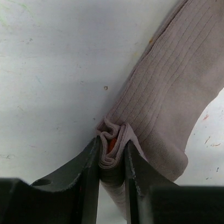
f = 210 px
Question: How much greater is the camera distance to the surface at column 158, row 118 than to the surface at column 49, row 15, in inches? Leave out the unit.
Answer: 1.9

Question: Which sits further from the lens, the surface at column 132, row 119 or the surface at column 74, row 73?
Answer: surface at column 132, row 119

Question: Of the surface at column 166, row 105 and the surface at column 212, row 104, which sits deeper in the scene?
Answer: surface at column 212, row 104

Question: How far away does the grey ribbed sock near column 193, row 68 sit from the point where this was shot, in inches? Leave out the unit.
Answer: 6.3

Question: Judging from the image, how far is the surface at column 184, row 113 from the grey ribbed sock near column 193, row 68, in inches? Leave out the unit.
Answer: 1.5

Question: In this image, is the surface at column 184, row 113 over 3 inches away from the camera? Yes or no?
Answer: Yes.

Question: What's the length of the vector from the surface at column 132, row 119 to the surface at column 158, row 118, in inches? Leave out the unit.
Answer: 0.9

